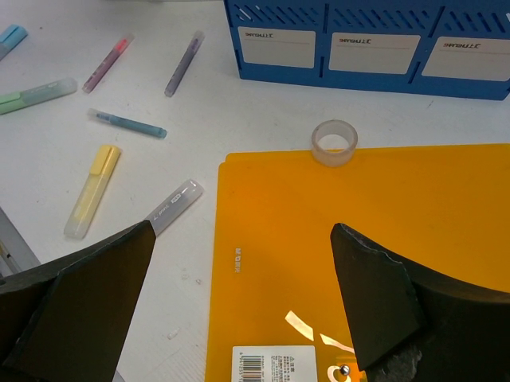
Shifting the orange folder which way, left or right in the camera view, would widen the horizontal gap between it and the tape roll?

right

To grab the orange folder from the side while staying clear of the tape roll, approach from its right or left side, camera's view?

right

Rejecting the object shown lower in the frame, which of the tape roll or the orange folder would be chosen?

the tape roll

